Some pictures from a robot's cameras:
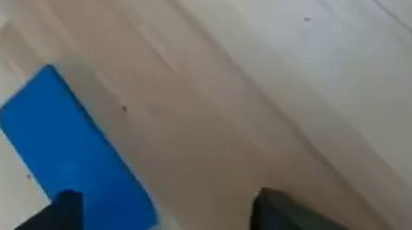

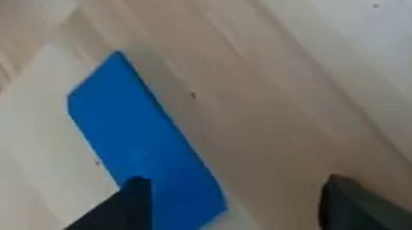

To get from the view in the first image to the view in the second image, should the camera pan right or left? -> Left
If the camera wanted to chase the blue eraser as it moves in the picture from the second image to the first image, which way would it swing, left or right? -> Left
